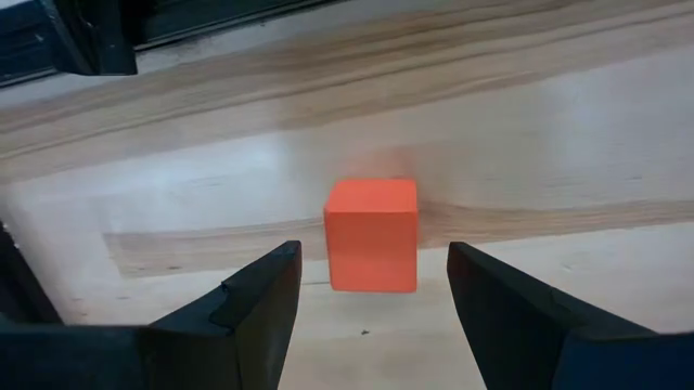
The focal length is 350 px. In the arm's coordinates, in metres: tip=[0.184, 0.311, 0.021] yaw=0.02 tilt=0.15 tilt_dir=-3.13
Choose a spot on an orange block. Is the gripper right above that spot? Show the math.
Orange block: at (370, 212)
Spot straight below the gripper: (383, 250)
Gap right in the picture ≈ -0.004 m
Gap up in the picture ≈ 0.013 m
Picture right, in the arm's axes = (cos(yaw), sin(yaw)) = (cos(0.02), sin(0.02)) = (1.000, 0.020)
Picture up, in the arm's axes = (-sin(yaw), cos(yaw)) = (-0.020, 1.000)
Move = gap right · picture right + gap up · picture up = -0.004 · (1.000, 0.020) + 0.013 · (-0.020, 1.000) = (-0.004, 0.013) m
Target = tip + move = (0.184, 0.311) + (-0.004, 0.013) = (0.180, 0.324) m
Length of the move = √((-0.004)² + 0.013²) = 0.014 m
Lined up (within 0.02 m)? 0.014 < 0.02, so yes
